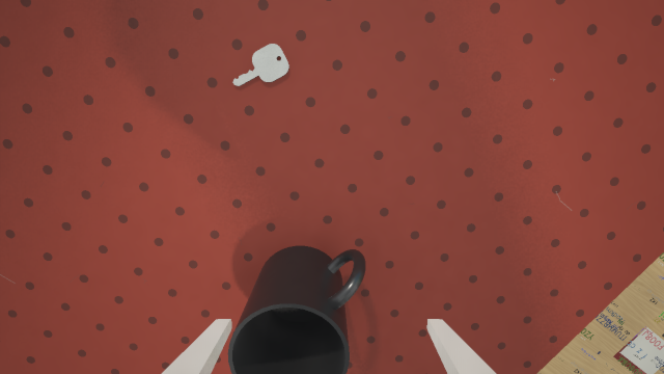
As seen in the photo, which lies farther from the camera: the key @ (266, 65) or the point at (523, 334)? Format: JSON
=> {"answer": "point at (523, 334)"}
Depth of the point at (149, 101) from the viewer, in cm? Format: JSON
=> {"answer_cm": 27.8}
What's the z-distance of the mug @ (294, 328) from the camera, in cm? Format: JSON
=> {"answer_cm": 31.2}
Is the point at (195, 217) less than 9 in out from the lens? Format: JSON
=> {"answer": false}
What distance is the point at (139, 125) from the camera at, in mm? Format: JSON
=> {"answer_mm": 282}
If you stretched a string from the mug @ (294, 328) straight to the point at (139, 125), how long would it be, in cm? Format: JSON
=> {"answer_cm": 24.3}
